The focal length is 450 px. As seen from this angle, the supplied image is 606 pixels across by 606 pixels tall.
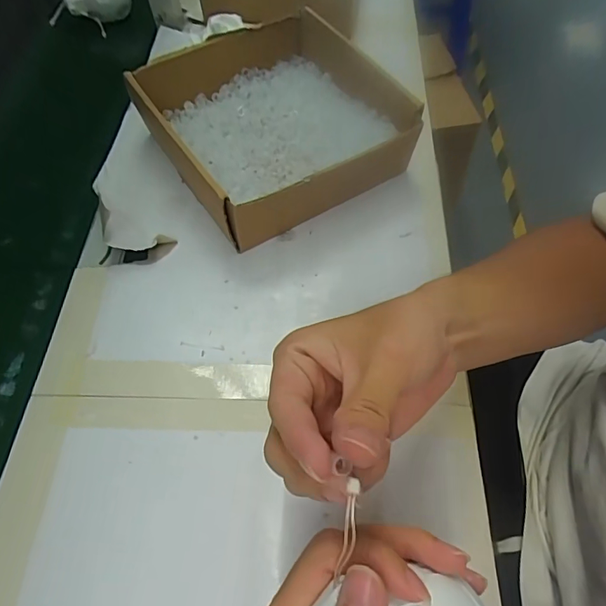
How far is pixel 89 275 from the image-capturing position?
1.327 ft

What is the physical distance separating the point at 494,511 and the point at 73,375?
0.404m

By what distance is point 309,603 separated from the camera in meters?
0.174

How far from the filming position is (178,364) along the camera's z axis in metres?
0.355

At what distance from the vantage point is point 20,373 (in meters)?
0.365

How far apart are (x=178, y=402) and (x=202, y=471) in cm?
5.5

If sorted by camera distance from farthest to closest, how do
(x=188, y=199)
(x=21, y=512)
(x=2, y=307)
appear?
1. (x=188, y=199)
2. (x=2, y=307)
3. (x=21, y=512)

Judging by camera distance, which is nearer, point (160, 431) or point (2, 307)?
point (160, 431)

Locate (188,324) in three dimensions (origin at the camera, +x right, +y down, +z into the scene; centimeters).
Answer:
(-9.5, 1.8, 37.6)

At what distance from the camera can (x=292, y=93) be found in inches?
19.41

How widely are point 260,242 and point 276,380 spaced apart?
237 mm

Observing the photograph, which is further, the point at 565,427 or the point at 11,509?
the point at 565,427

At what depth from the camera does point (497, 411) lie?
0.479m

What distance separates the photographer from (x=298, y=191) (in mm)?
386

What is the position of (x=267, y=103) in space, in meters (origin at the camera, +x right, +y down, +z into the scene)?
(-0.038, -0.212, 0.491)

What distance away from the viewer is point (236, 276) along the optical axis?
15.82 inches

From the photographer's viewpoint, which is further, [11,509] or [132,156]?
[132,156]

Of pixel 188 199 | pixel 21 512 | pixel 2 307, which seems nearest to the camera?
pixel 21 512

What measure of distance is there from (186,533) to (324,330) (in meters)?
0.182

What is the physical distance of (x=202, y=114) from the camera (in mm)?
486

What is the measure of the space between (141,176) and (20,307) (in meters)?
0.167

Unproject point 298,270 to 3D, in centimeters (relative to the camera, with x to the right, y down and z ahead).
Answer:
(-0.4, -2.8, 40.1)

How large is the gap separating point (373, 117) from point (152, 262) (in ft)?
0.855
